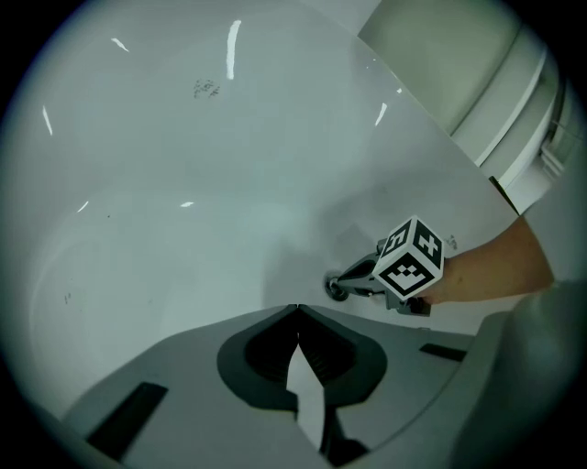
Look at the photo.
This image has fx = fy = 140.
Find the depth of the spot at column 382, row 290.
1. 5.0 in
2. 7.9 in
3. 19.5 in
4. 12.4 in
2. 7.9 in
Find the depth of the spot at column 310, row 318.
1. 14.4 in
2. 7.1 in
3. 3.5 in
3. 3.5 in
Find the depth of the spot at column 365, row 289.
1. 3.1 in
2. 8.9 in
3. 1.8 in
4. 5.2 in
2. 8.9 in
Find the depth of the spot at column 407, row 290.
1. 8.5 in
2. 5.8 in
2. 5.8 in
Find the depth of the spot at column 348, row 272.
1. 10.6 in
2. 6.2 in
1. 10.6 in
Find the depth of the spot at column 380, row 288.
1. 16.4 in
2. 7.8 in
2. 7.8 in
